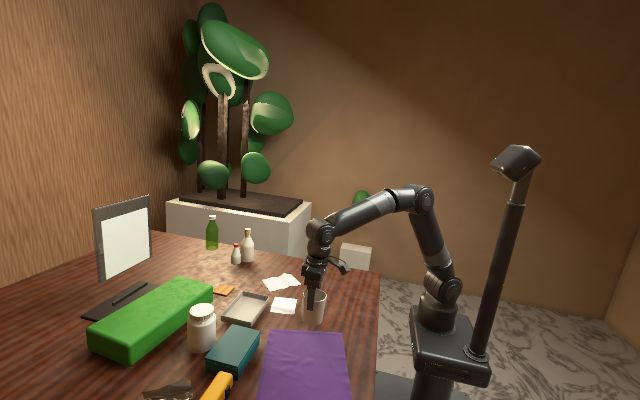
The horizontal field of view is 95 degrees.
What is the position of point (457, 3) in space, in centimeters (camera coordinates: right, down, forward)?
(121.5, -173.6, 259.8)

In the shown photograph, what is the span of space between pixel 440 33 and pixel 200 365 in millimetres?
3064

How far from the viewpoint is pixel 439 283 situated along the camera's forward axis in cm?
116.2

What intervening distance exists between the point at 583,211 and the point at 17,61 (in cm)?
445.1

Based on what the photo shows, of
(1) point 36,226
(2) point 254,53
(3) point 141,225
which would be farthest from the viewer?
(2) point 254,53

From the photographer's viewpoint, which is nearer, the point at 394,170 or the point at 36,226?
the point at 36,226

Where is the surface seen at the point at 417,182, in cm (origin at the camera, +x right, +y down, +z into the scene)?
(99.6, -17.9, 300.5)

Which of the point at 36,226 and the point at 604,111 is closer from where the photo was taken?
the point at 36,226

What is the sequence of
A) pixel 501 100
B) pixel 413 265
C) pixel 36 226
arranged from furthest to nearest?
pixel 413 265 > pixel 501 100 > pixel 36 226

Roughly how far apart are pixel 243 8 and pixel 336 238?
260.5cm

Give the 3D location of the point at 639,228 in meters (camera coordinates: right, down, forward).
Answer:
(2.888, 0.258, 2.658)

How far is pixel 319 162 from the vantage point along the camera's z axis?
3185mm

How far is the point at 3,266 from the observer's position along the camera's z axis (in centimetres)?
181.9

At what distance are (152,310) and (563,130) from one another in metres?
3.360

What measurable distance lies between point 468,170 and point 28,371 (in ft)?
10.415

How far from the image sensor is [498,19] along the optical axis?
8.392 ft

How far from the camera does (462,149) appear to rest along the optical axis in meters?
2.845

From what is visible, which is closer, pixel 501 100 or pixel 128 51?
pixel 128 51

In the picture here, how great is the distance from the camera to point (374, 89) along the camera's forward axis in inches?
114.27

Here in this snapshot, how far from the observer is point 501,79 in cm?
264.9

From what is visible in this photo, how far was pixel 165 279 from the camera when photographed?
1.490 meters

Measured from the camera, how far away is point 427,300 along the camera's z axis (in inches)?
48.50

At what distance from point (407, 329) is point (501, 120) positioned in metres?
2.069
